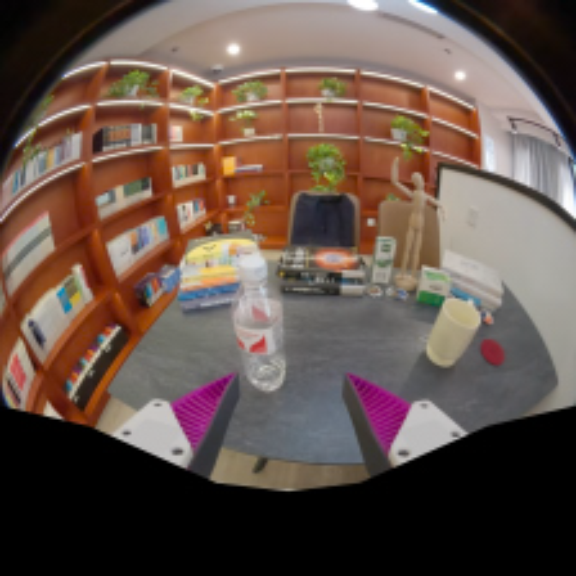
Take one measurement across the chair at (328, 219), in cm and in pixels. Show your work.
Actual size ~ 35.9 cm
Opposite edges: (292, 218), (359, 221)
Size in pixels = sqrt((359 - 292)**2 + (221 - 218)**2) = 67 px
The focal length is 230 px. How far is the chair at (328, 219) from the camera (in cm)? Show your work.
Distance = focal length * actual size / size in pixels = 230 * 35.9 / 67 = 123.2 cm
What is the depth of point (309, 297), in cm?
57.4
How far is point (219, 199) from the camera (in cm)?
255.8
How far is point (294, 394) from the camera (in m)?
0.338
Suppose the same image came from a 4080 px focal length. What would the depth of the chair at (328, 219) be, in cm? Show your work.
Distance = focal length * actual size / size in pixels = 4080 * 35.9 / 67 = 2186.1 cm
